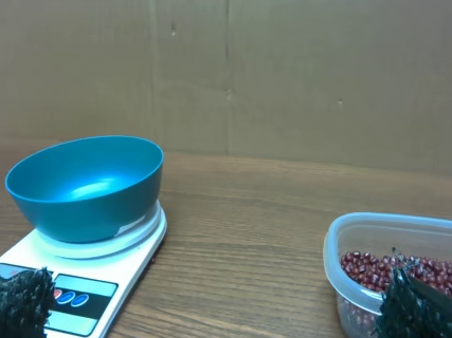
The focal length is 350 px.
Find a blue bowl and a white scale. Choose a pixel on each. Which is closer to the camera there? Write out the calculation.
Blue bowl: pixel (83, 187), depth ≈ 45.0 cm
White scale: pixel (97, 269), depth ≈ 34.1 cm
Depths: 34.1 < 45.0
Answer: white scale
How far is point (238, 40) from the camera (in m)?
0.574
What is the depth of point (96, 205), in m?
0.319
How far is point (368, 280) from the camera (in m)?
0.298
